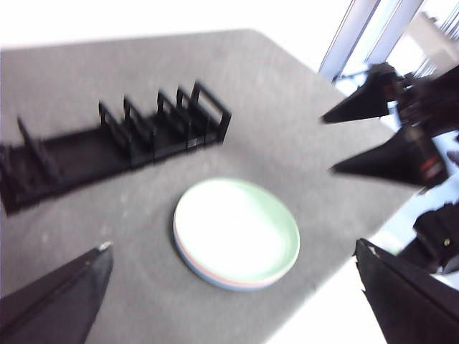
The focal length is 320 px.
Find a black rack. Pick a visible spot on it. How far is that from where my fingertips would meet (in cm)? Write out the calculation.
Where the fingertips would meet: at (237, 250), depth ≈ 12.3 cm
Black rack: at (41, 168), depth ≈ 51.2 cm
Forward = object depth − fingertip depth = 51.2 − 12.3 = 38.9 cm
Right of the fingertips ≈ -30.3 cm
Down from the fingertips ≈ -3.5 cm
Straight-line distance = √(forward² + right² + down²) = √(38.9² + (-30.3)² + (-3.5)²) = 49.4 cm
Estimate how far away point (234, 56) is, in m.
1.014
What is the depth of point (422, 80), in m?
0.316
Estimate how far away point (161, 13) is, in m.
0.936
